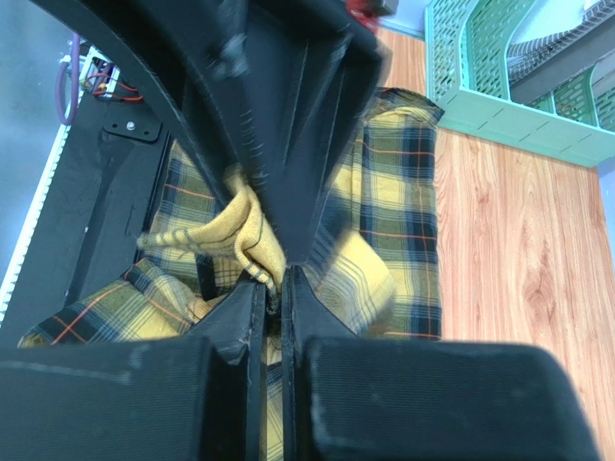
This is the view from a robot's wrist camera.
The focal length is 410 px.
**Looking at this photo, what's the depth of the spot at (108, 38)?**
4.3 in.

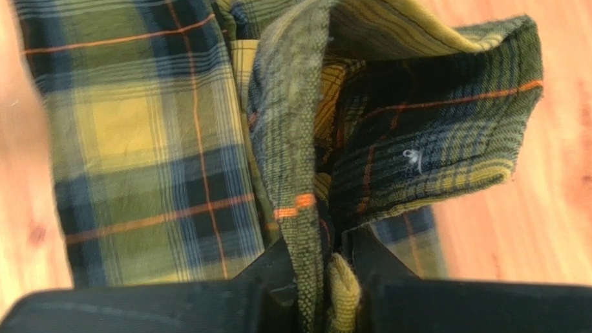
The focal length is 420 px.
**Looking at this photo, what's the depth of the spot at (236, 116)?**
12.0 in.

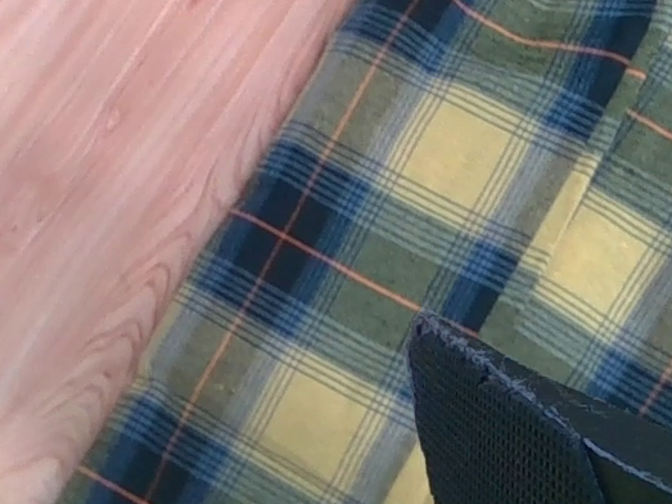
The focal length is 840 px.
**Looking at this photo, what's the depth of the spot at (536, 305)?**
15.8 in.

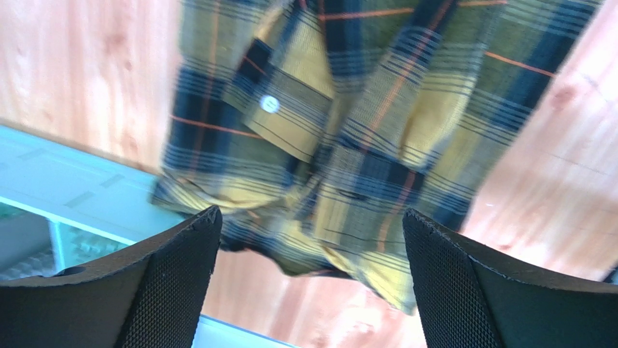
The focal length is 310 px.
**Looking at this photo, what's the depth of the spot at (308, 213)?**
10.5 in.

